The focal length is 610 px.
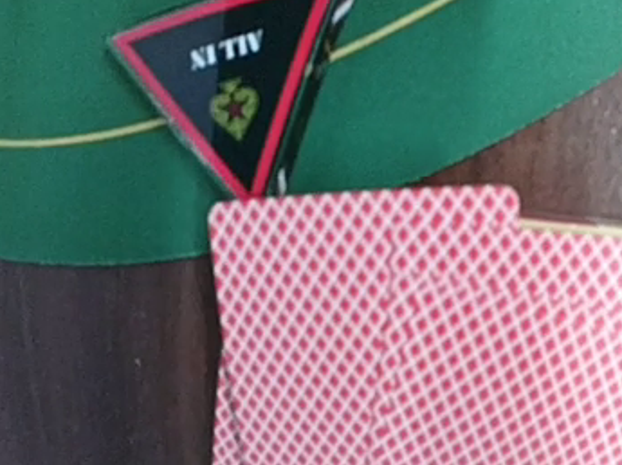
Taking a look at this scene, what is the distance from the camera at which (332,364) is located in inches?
4.92

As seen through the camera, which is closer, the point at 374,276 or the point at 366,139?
the point at 374,276

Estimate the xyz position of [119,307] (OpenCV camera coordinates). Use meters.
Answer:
(-0.057, 0.021, 0.174)

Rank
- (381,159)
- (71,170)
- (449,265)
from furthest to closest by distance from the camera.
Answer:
(71,170) → (381,159) → (449,265)

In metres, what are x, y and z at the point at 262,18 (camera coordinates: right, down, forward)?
(-0.013, -0.050, 0.138)

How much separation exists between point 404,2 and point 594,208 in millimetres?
67

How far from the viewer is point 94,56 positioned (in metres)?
0.16

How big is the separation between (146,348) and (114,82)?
0.08 meters

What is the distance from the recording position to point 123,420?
181mm

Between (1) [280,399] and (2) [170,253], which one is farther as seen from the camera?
(2) [170,253]

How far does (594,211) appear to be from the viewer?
0.438ft

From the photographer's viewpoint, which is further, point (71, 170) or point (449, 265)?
point (71, 170)

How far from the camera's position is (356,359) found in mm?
123

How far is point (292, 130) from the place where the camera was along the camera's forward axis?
0.466 feet

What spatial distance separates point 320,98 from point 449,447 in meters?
0.09

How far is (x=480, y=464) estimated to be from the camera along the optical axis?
11.5cm

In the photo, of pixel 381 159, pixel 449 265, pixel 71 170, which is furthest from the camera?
pixel 71 170

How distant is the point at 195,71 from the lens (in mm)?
144

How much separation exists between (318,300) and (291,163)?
0.04m

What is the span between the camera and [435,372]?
0.383 feet

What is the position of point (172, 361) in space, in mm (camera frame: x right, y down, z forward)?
(-41, 36, 172)

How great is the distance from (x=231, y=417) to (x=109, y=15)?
11.4 centimetres

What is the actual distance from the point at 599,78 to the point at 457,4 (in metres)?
0.04
